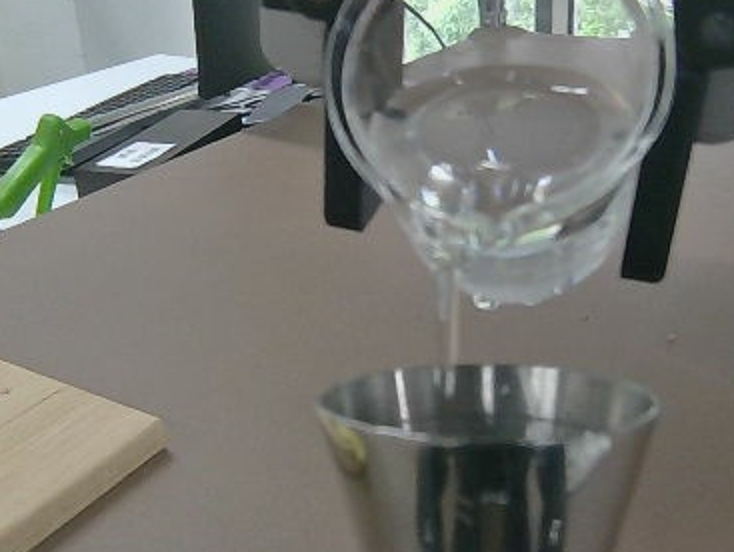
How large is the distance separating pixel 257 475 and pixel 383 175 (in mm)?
325

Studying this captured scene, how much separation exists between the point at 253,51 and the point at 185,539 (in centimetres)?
69.4

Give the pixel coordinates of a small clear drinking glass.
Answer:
(501, 145)

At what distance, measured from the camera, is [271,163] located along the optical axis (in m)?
0.84

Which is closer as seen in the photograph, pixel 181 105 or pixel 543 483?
pixel 543 483

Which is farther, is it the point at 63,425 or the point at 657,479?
the point at 63,425

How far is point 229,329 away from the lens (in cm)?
56.5

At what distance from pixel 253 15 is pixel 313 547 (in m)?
0.71

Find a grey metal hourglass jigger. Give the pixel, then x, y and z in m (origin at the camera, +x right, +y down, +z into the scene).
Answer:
(489, 537), at (0.014, 0.031, 0.109)

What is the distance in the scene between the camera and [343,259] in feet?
2.12

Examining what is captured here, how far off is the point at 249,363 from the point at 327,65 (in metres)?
0.41

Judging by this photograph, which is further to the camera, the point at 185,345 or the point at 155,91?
the point at 155,91

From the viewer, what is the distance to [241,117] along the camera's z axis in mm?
1139

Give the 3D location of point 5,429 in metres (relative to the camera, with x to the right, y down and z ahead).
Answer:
(-0.170, 0.072, 0.449)

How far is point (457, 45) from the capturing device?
12.7cm

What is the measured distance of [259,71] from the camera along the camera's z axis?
1.01 metres

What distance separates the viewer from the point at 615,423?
0.13 m

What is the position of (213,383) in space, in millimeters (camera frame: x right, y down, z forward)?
(-83, 58, 509)

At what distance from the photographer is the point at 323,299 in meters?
0.59
